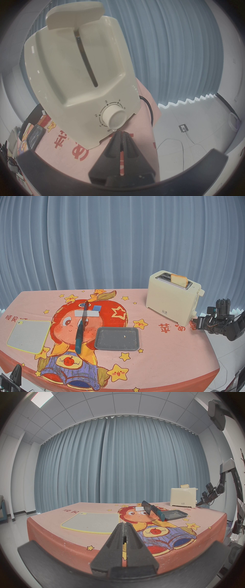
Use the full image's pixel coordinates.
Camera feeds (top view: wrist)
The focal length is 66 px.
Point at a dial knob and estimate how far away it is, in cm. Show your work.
Location: (115, 120)
Opposite edges: (106, 125), (122, 108)
Size in the image = √((122 - 106)² + (125 - 108)²) = 23 px
Real size ≈ 2.7 cm
Distance from the camera = focal length × real size / size in the image = 66 × 2.7 / 23 = 7.7 cm
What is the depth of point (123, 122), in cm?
8.1
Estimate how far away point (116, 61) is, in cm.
7.4
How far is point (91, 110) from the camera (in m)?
0.065
